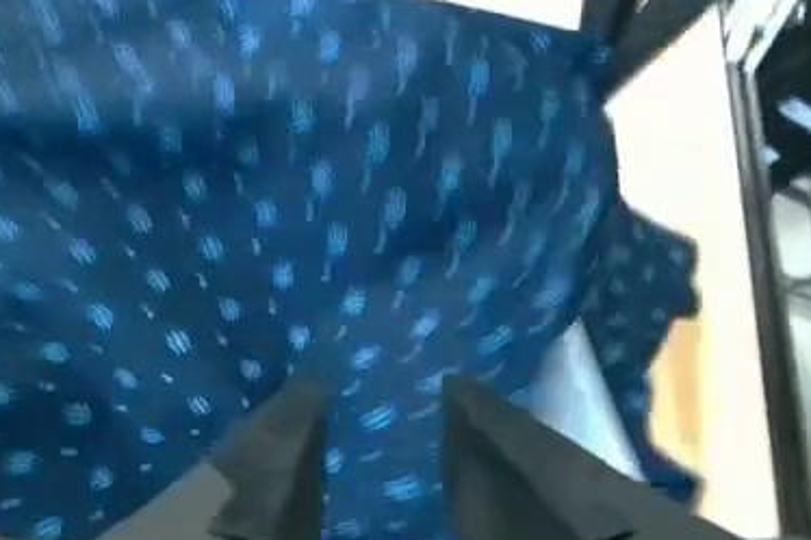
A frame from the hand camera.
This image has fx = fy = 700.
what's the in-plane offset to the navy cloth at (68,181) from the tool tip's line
Slide 7.5 centimeters to the left and 2.0 centimeters up.

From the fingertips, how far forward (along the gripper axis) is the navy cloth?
7.8 centimeters from the fingertips.

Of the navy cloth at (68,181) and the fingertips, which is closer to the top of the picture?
The navy cloth at (68,181) is closer to the top edge than the fingertips.

